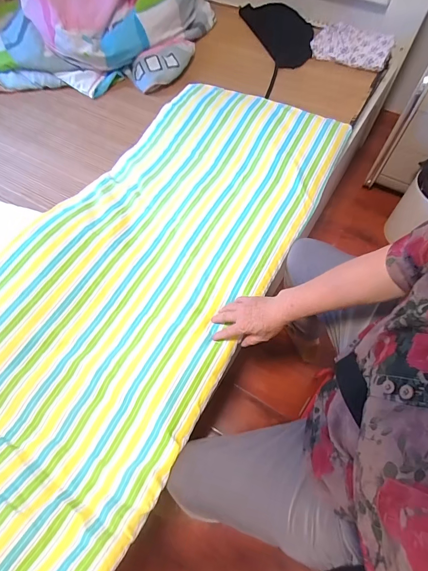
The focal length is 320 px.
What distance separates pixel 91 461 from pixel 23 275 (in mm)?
375

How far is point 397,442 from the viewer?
0.883ft

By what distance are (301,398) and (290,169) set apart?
662 mm

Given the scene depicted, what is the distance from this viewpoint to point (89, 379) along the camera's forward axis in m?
0.585

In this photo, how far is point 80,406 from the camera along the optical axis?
21.89 inches

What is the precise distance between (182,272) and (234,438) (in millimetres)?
337

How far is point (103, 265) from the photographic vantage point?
662 millimetres

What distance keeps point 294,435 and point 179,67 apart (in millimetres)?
1115

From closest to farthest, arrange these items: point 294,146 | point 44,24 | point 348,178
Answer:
point 294,146 < point 44,24 < point 348,178

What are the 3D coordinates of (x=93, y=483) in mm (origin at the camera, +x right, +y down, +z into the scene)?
(-189, 309, 485)

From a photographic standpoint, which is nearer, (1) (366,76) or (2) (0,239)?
(2) (0,239)

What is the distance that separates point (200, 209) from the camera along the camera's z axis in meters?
0.763

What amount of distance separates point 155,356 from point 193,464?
0.199 meters

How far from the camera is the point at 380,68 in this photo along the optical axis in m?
1.028

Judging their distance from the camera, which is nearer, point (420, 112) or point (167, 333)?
point (167, 333)

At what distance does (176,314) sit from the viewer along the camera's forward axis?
640 millimetres

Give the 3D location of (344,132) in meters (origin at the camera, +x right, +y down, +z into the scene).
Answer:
(0.359, -0.420, 0.883)

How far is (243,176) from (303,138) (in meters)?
0.212

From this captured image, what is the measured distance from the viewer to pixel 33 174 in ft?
2.901

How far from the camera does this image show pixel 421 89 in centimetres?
98.6

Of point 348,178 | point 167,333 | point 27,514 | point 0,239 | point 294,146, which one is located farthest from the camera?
point 348,178

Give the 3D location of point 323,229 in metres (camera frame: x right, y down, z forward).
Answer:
(0.452, -0.229, 1.318)

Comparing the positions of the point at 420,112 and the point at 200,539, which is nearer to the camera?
the point at 200,539
